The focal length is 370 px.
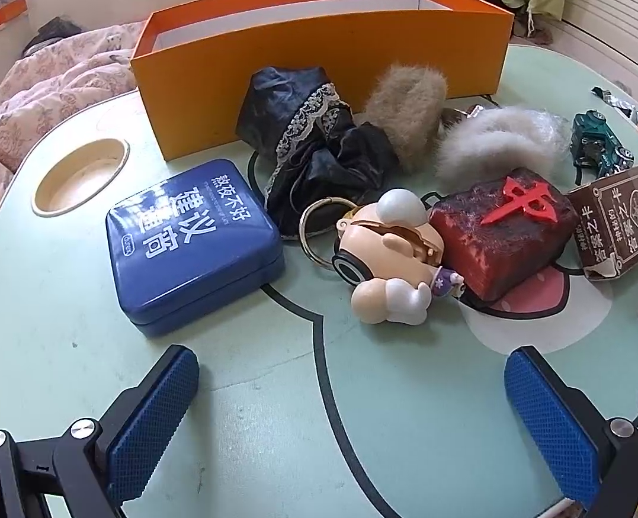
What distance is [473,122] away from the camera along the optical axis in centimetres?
14.6

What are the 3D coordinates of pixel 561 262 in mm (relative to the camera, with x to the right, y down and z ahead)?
(105, 2, 133)

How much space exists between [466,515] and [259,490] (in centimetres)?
6.1

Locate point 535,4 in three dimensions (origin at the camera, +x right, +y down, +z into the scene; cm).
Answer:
(62.9, -76.2, 74.4)

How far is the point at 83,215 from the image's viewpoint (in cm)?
17.8

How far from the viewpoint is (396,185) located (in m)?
0.170

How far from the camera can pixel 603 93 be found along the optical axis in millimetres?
236

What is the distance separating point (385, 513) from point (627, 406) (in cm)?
9.6

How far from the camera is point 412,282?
0.359ft

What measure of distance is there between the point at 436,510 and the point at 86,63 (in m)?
0.780

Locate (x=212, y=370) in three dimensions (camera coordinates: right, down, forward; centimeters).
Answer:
(-3.7, 3.9, 11.8)

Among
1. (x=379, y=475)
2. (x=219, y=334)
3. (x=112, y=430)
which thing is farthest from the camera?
(x=219, y=334)

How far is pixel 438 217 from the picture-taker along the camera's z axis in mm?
123

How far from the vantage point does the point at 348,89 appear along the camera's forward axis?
0.196m

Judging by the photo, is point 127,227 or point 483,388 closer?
point 483,388

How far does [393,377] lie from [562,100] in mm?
272

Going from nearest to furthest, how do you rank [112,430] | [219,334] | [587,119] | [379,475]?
[112,430], [379,475], [219,334], [587,119]

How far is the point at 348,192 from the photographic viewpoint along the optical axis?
5.62 inches

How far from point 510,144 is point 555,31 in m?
1.182

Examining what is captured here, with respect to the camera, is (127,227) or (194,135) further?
(194,135)

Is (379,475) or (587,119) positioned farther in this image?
(587,119)

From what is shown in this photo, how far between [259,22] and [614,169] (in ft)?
0.909

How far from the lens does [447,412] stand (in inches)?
4.04
